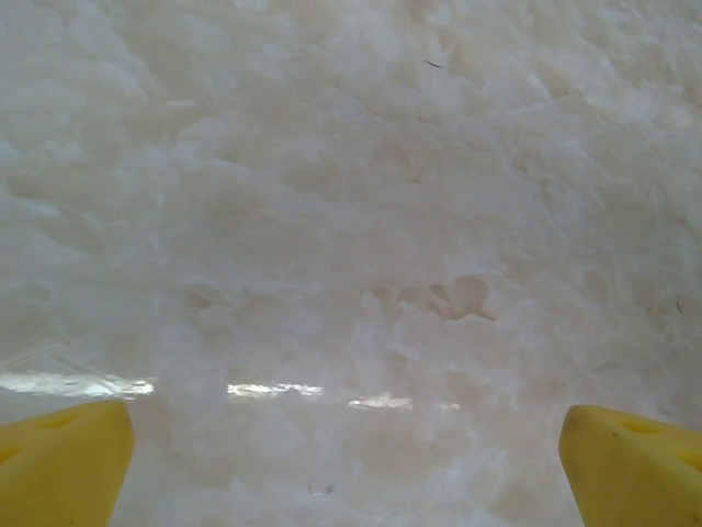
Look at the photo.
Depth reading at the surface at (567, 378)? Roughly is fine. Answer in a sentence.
From the lens, the surface at (567, 378) is about 0.27 m away.
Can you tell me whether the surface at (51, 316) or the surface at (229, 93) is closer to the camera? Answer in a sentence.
Looking at the surface at (51, 316) and the surface at (229, 93), the camera sits closer to the surface at (51, 316).
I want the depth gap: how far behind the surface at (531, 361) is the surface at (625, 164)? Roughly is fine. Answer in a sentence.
The surface at (625, 164) sits deeper in the scene than the surface at (531, 361), by 0.07 m.
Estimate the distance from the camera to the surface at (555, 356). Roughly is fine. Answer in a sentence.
The z-distance from the camera to the surface at (555, 356) is 0.27 m.
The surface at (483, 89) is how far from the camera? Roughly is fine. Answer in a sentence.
The camera is separated from the surface at (483, 89) by 0.30 m.
